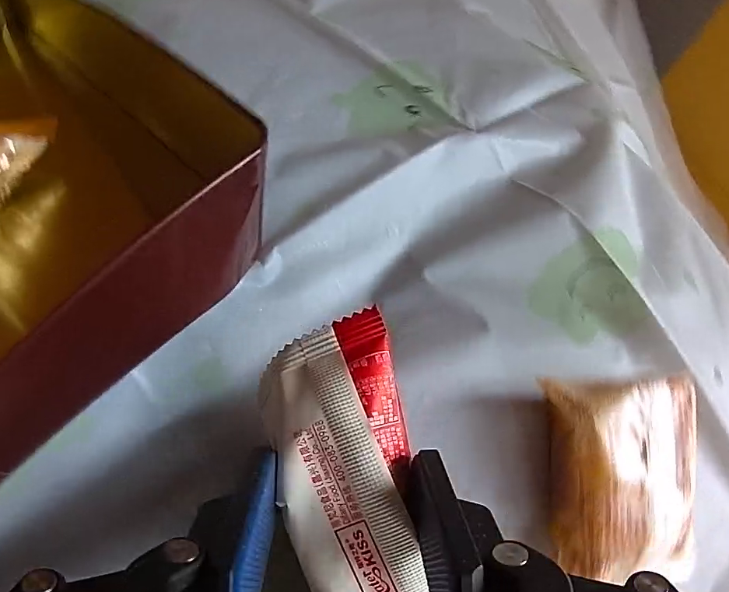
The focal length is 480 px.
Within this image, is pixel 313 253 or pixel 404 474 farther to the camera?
pixel 313 253

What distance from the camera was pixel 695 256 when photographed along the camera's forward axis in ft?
0.698

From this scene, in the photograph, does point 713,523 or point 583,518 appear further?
point 713,523

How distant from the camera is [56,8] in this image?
6.46 inches

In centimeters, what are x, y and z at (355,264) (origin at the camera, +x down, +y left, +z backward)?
(-1.1, 0.3, -17.1)

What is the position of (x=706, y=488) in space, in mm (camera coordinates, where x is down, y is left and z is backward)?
(79, -151, -157)

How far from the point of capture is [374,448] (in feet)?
0.375

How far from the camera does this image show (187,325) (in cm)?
14.4

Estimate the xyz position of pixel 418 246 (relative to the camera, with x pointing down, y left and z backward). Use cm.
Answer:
(-1.8, -2.0, -17.8)

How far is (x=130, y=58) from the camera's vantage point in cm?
14.9

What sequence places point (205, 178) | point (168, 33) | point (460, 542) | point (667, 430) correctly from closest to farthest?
point (460, 542), point (667, 430), point (205, 178), point (168, 33)

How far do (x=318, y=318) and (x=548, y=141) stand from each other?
0.472 ft

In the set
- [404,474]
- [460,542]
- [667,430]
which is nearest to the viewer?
[460,542]

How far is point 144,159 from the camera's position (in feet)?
0.561

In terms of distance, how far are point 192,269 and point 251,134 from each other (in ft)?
0.133

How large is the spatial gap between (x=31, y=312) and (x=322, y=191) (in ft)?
0.379

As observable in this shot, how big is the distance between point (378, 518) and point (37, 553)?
10.7cm

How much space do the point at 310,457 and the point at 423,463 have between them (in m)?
0.028

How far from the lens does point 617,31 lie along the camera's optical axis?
0.420m

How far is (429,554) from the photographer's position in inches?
3.64

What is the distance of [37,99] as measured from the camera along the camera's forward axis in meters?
0.181

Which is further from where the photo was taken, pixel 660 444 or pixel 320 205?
pixel 320 205

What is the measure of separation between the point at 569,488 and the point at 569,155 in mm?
154
